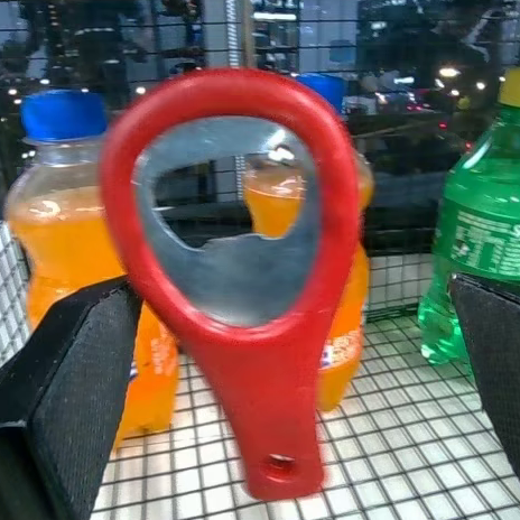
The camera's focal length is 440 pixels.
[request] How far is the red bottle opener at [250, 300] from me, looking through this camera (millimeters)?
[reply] 86
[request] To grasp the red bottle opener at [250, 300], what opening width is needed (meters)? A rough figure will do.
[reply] 0.04
